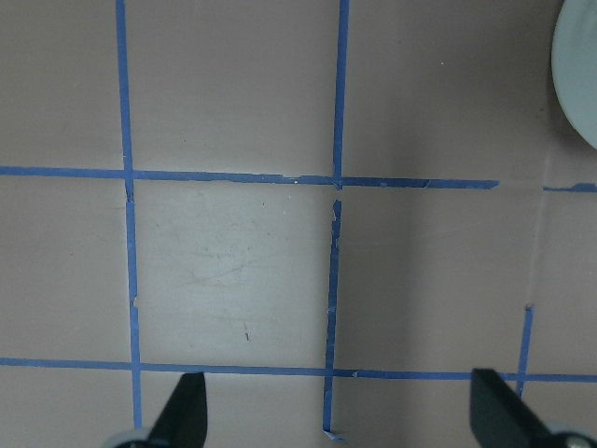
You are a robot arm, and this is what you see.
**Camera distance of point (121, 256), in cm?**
52 cm.

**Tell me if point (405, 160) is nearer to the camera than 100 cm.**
Yes.

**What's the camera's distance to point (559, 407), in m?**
0.55 m.

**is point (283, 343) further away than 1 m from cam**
No.

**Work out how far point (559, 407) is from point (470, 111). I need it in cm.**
40 cm.

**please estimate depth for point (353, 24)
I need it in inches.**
18 in.

